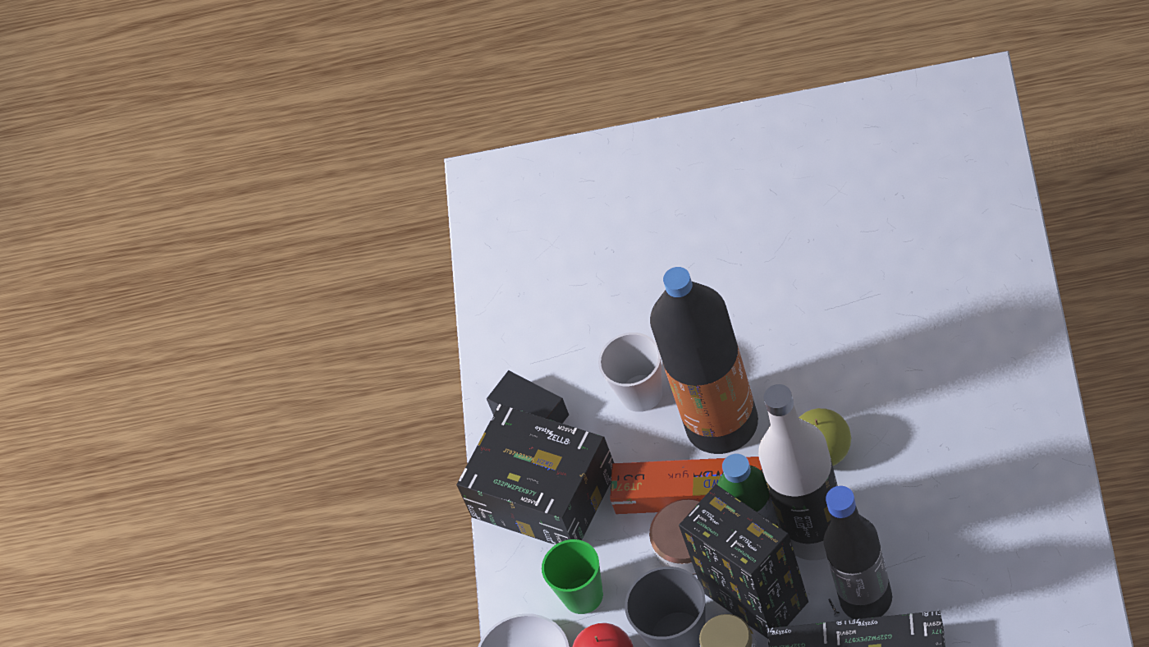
Can you estimate how far the box at x=536, y=476 is from point x=648, y=406? Give it in metres. 0.19
If I drew a straight line from the cup at x=633, y=370 to the bottle at x=855, y=558, how long would it be? Give it in metres. 0.46
What's the camera's distance to the box at x=536, y=476? Give it in metres. 3.55
How far from the camera would you say the cup at x=633, y=370 is? Give it in metres. 3.68
Find the depth of point x=1093, y=638. Give it in metres. 3.38
Point x=561, y=520 to point x=808, y=435, how far? Give it in metres. 0.34
From where this photo was taken, how far away is the bottle at x=855, y=558? Give it in metres. 3.33
Is point x=808, y=435 at less than 1.9 m from the camera? Reply YES or NO. NO
